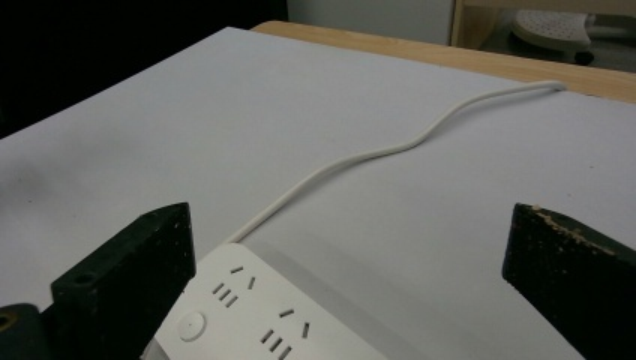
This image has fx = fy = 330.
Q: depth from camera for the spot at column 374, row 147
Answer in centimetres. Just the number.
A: 29.5
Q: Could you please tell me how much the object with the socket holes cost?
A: I'm sorry, but the photo doesn't show what it cost, so I can't tell.
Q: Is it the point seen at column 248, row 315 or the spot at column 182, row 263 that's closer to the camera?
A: spot at column 182, row 263
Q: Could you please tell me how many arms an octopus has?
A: Eight arms.
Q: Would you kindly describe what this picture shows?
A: A white power strip with a white cord lies on a pale tabletop with a wooden edge, seen between two dark gripper jaws.
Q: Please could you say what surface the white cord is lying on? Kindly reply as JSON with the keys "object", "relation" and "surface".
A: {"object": "white cord", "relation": "on", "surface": "pale tabletop"}
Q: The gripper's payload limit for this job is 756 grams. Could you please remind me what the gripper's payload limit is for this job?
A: The payload limit for this job is 756 grams.
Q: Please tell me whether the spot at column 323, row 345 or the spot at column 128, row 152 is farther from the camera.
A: spot at column 128, row 152
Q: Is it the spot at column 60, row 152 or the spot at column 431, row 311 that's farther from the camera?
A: spot at column 60, row 152
